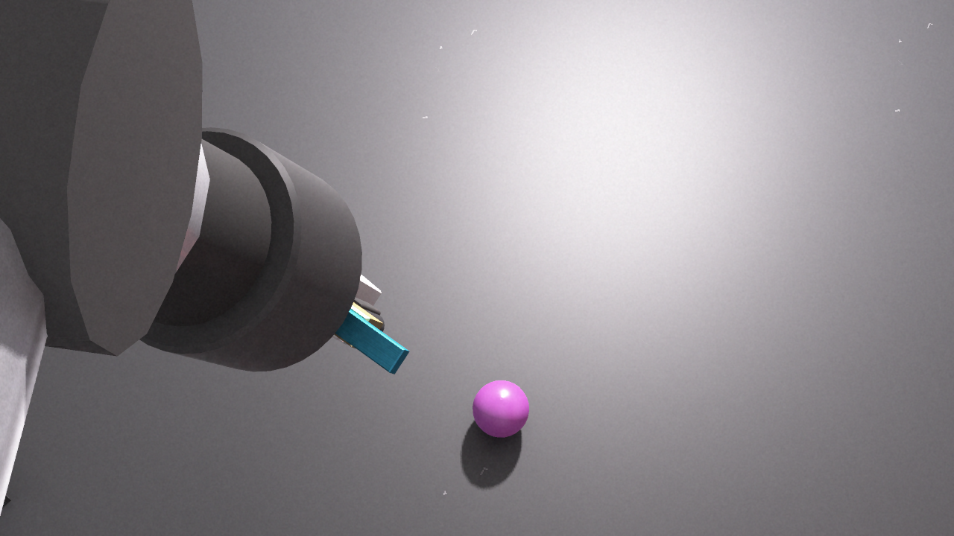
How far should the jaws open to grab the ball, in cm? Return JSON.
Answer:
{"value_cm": 2.8}
